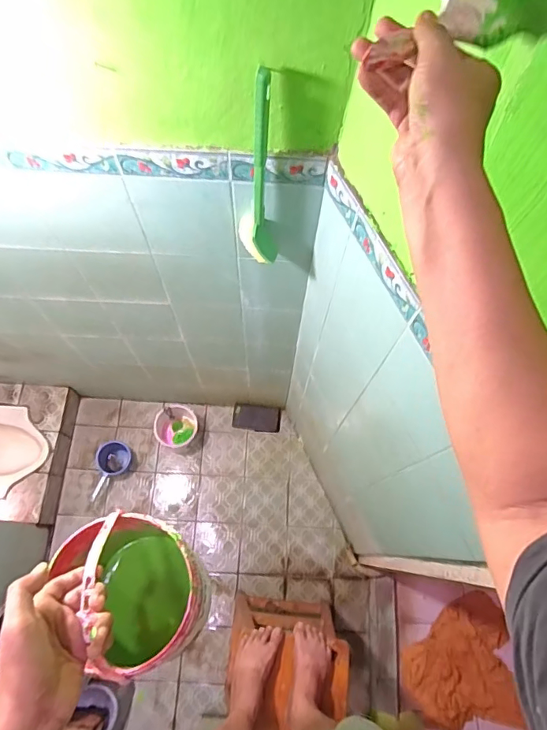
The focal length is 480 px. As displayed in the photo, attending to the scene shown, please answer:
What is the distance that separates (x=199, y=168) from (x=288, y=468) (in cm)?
167.6

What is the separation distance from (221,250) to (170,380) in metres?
1.102

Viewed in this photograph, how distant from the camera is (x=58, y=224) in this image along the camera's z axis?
116.9 centimetres

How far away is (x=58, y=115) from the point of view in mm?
849

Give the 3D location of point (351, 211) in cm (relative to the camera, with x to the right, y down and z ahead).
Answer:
(13.8, -27.3, 86.1)

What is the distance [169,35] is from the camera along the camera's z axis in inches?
26.25

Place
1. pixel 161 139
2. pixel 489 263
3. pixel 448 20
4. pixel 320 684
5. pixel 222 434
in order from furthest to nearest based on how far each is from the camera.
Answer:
1. pixel 222 434
2. pixel 320 684
3. pixel 161 139
4. pixel 448 20
5. pixel 489 263

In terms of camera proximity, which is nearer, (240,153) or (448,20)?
(448,20)

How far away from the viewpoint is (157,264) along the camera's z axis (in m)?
1.211

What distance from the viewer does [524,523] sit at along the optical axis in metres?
0.316

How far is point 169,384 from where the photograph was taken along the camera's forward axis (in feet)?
7.139

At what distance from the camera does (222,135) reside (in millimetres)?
826

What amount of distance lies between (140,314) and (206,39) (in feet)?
3.306

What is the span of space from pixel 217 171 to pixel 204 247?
0.267 metres

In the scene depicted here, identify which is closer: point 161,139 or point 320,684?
point 161,139

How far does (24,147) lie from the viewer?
2.948 feet

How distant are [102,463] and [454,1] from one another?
7.145 ft

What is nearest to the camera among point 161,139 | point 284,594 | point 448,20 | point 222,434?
point 448,20

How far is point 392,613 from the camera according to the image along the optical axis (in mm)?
2014

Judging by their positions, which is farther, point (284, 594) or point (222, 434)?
point (222, 434)

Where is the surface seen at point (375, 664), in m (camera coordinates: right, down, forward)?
(0.418, 1.224, 1.977)

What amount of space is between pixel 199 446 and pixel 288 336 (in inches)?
38.77

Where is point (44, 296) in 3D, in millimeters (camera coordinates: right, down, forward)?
(-685, -206, 1445)
